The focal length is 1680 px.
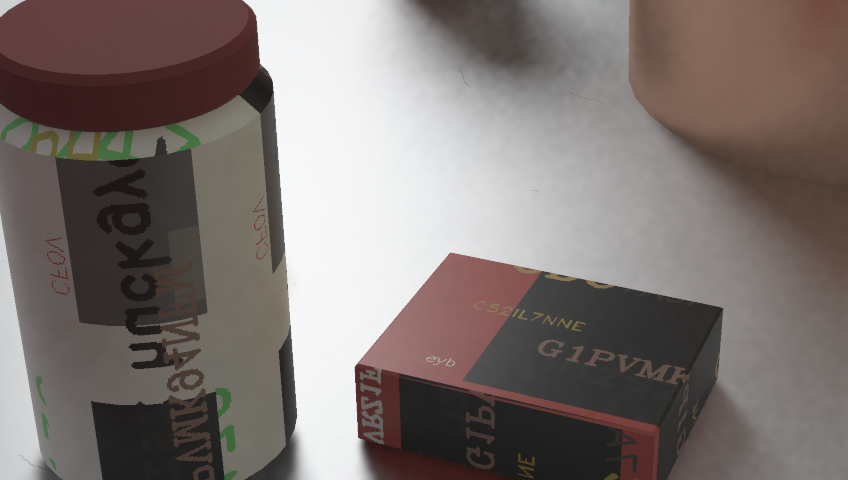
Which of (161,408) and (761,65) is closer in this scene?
(161,408)

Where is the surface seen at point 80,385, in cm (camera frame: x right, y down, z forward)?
(-8.9, 3.8, 43.3)

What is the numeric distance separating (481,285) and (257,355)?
87 mm

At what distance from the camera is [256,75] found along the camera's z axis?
0.421m

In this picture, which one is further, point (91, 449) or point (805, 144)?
point (805, 144)

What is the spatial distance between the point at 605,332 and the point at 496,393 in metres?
0.043

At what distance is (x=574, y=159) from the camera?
63.0 centimetres

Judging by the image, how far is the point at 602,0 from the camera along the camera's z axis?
2.515ft

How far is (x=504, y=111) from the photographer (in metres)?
0.667

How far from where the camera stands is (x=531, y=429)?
17.79 inches

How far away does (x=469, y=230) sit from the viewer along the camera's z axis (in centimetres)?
58.4

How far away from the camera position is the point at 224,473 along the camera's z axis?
45.1 cm

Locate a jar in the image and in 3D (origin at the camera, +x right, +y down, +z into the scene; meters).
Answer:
(146, 237), at (-0.068, -0.001, 0.409)

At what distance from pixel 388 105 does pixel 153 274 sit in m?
0.273

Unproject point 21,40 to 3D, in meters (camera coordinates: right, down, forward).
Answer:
(-0.098, -0.049, 0.410)

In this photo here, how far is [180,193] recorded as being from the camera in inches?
15.99

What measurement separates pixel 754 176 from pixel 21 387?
27.4cm

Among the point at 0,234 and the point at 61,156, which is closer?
the point at 61,156
